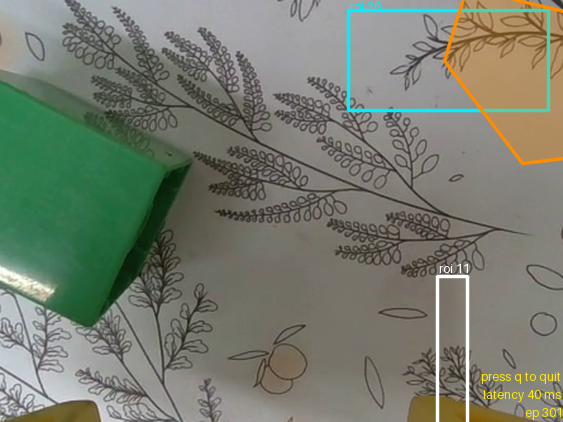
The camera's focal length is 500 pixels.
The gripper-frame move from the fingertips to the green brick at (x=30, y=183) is 3.9 cm left, 4.3 cm up and 1.2 cm forward.
